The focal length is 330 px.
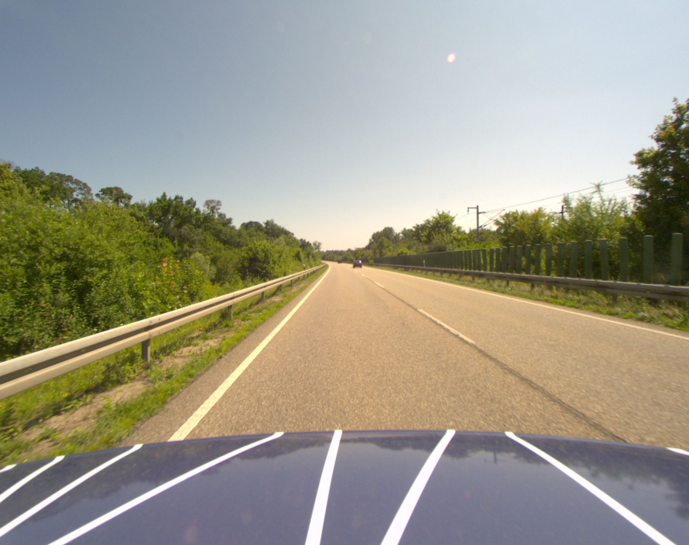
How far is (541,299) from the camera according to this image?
473 inches

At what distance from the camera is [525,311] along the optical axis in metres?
10.1

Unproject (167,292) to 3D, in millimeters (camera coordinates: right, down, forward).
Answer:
(-5826, 664, 10845)

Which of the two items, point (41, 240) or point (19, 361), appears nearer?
point (19, 361)

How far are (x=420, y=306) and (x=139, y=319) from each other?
8.49 meters

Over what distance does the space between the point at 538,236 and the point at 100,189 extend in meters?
84.5

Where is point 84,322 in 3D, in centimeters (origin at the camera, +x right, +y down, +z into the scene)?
(-579, 110, 733)

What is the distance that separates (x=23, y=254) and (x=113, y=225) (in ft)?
6.13

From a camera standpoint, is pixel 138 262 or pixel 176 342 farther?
pixel 138 262

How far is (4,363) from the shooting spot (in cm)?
581

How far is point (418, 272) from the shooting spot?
1263 inches

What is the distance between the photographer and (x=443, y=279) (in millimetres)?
23103

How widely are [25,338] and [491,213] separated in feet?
169

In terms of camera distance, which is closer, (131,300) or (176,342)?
(176,342)

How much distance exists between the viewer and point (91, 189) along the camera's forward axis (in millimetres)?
72228

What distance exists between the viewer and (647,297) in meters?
8.09

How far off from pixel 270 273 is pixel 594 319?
2531 cm

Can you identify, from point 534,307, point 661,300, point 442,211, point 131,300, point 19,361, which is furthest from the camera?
point 442,211

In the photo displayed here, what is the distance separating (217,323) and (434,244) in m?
30.8

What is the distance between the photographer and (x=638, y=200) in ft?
39.8

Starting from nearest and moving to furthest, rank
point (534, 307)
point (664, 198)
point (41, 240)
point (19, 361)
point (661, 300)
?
point (19, 361), point (41, 240), point (661, 300), point (534, 307), point (664, 198)

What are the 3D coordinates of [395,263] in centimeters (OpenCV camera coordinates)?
(693, -126, 4567)

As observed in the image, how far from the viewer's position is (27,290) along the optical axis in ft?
20.9
